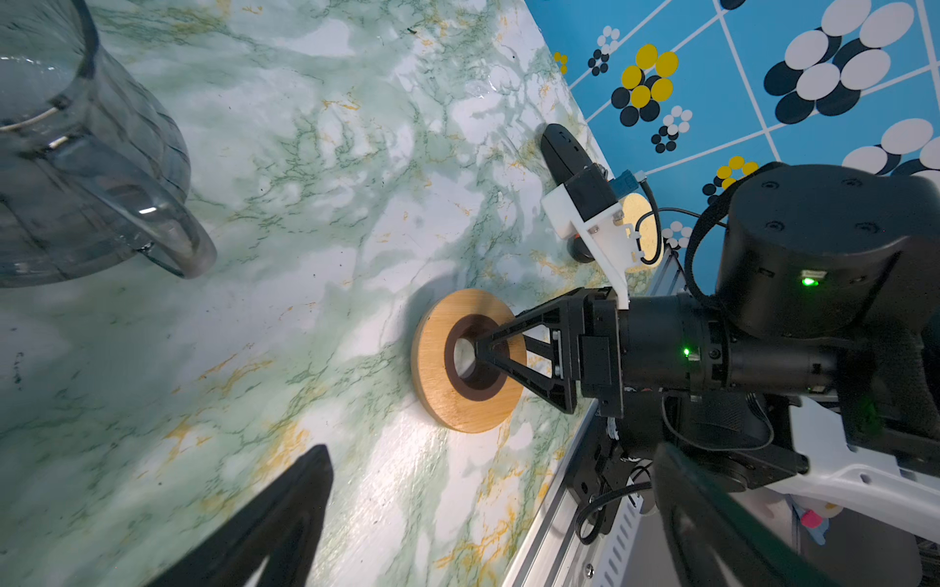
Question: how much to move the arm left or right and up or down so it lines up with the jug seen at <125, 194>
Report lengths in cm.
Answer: Jog 12.3 cm left and 6.0 cm up.

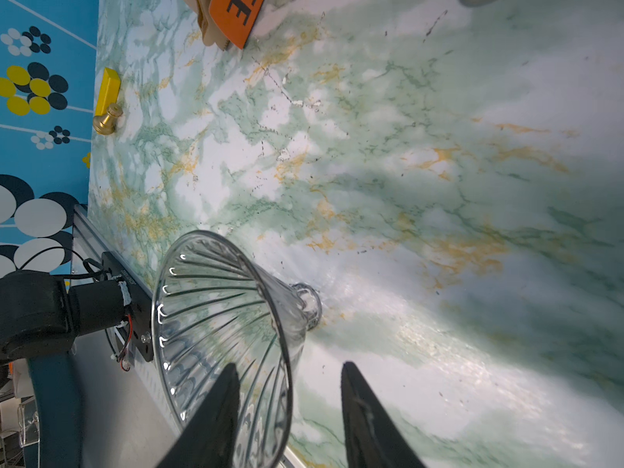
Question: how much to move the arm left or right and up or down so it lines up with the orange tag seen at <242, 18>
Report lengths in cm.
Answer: Jog 3.3 cm left and 13.2 cm up.

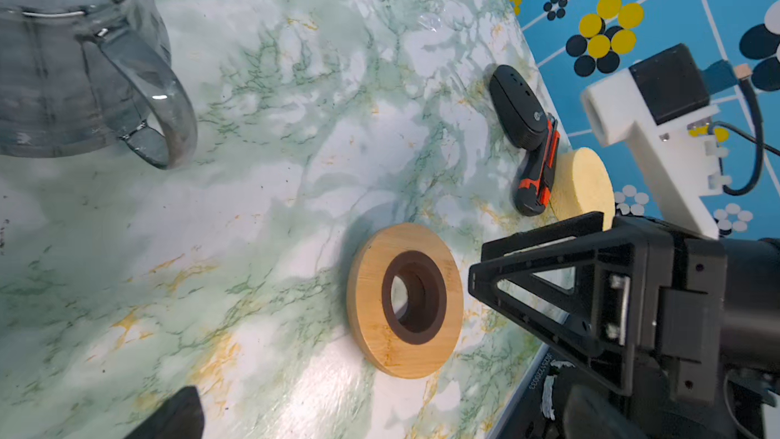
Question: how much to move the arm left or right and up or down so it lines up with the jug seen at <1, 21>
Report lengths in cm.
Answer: Jog 11.4 cm left and 8.0 cm up.

